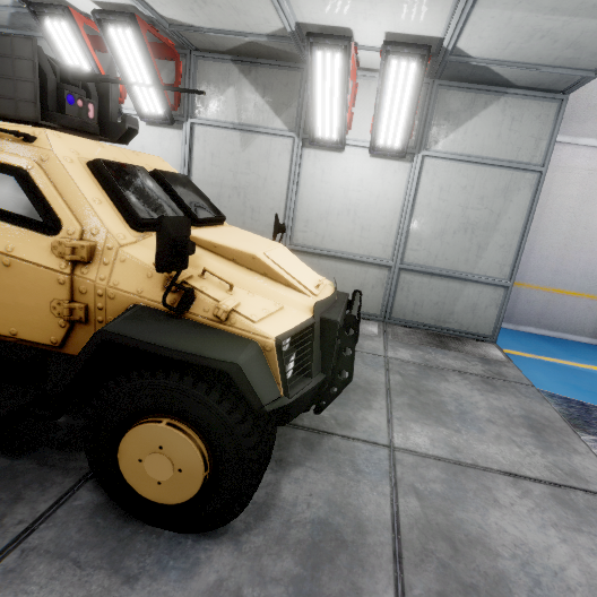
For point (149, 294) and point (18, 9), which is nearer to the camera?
point (149, 294)

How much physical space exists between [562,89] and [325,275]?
4600 mm

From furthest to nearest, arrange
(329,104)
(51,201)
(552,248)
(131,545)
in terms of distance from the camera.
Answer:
1. (552,248)
2. (329,104)
3. (51,201)
4. (131,545)

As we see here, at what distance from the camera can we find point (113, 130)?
10.7 feet

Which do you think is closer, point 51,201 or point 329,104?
point 51,201

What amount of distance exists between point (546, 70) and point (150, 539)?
6.41 m

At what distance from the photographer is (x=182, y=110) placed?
6473 mm

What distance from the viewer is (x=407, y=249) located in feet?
20.3

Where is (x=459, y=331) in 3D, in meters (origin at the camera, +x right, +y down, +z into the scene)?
(2.92, 0.60, 6.32)

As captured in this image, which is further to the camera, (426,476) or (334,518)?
(426,476)

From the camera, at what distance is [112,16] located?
513 cm

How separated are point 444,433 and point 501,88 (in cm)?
516

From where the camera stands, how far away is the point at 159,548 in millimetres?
2010

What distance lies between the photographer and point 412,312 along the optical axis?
642cm

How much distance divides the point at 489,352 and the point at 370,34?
488cm

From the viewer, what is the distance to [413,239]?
20.1ft

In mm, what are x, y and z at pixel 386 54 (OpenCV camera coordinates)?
(1156, -3169, 4646)

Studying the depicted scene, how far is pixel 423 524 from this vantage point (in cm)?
232

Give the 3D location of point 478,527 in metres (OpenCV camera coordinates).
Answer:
(1.21, 1.53, 2.33)

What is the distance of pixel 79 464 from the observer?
8.31ft

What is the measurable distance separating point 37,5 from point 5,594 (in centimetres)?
689

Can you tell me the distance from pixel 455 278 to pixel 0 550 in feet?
20.3

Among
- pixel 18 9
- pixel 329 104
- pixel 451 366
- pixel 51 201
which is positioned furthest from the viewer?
pixel 18 9
